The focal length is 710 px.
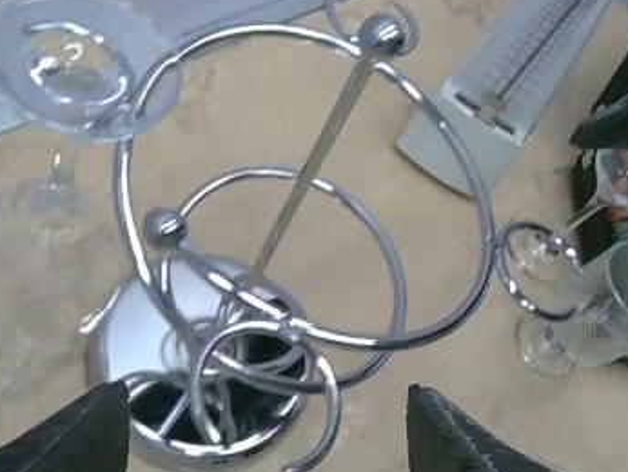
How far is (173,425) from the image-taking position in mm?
416

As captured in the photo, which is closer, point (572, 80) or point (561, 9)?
point (561, 9)

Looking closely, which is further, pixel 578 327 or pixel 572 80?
pixel 572 80

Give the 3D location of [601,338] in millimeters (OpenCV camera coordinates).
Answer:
(199, 71, 486)

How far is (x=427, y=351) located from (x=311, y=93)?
243 millimetres

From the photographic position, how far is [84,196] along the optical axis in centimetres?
49.3

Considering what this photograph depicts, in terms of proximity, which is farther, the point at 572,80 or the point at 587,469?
the point at 572,80

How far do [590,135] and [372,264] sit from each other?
0.277 m

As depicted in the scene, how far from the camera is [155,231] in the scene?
209 mm

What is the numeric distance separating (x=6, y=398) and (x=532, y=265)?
0.420 m

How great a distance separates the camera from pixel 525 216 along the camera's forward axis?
0.632 metres

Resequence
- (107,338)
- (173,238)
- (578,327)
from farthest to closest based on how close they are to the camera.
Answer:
(578,327)
(107,338)
(173,238)

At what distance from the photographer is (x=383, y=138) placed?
620 mm

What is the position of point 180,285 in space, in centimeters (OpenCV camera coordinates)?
(-8.7, 3.3, 46.0)

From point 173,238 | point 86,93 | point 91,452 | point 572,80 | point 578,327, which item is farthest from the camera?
point 572,80

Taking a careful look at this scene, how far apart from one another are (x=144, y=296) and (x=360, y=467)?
0.181 meters

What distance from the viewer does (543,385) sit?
54.8 cm

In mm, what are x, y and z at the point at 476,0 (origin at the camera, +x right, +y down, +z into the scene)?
(172, -248, 768)

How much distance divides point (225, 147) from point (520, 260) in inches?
10.31

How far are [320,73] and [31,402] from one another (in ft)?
1.217

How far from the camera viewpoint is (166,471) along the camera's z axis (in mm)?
418

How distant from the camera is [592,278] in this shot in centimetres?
48.8

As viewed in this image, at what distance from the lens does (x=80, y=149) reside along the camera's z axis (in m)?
0.511
